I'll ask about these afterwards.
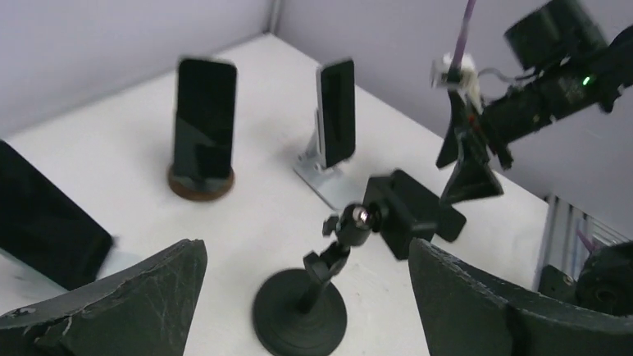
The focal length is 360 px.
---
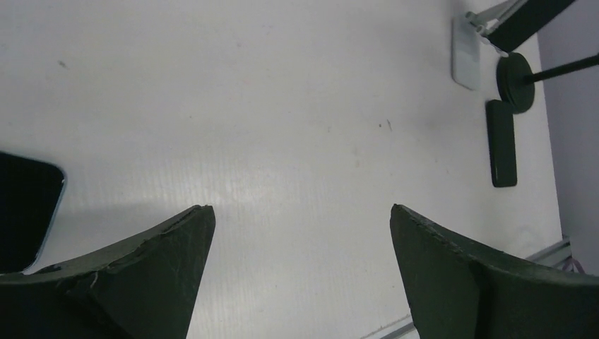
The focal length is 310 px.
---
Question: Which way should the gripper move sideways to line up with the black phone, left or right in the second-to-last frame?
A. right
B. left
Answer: B. left

